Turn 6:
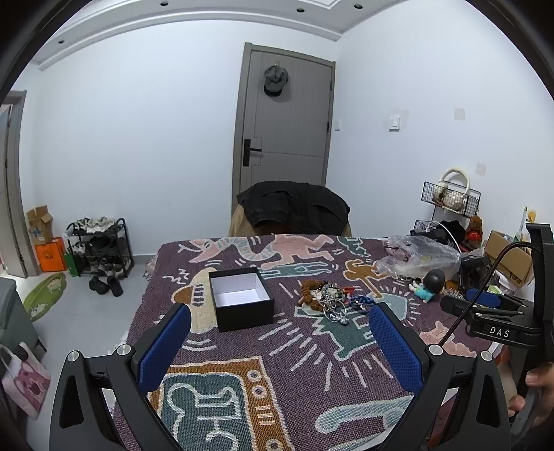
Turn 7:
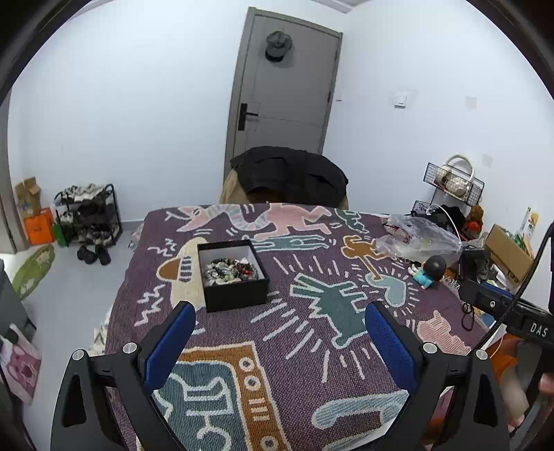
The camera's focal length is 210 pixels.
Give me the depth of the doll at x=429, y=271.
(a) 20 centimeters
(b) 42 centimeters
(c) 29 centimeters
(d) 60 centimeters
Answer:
b
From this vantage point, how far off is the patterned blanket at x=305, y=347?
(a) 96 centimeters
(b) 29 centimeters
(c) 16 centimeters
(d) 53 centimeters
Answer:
b
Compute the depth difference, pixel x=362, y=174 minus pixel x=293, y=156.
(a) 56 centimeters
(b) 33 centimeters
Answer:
a
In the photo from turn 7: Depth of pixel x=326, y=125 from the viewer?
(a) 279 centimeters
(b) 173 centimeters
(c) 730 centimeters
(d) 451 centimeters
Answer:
b
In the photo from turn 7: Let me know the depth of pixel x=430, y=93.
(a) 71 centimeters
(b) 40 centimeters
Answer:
a
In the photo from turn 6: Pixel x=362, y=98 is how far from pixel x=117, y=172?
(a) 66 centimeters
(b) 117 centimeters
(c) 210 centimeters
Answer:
c
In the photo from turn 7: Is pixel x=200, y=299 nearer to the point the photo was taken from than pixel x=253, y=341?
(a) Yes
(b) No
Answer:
b
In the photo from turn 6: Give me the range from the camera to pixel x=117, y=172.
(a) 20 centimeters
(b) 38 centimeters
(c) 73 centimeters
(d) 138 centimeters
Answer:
d
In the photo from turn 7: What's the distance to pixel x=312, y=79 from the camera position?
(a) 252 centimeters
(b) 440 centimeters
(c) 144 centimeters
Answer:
c
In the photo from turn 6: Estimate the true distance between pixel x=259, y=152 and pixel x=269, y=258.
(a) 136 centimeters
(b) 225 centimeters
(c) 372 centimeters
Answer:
a
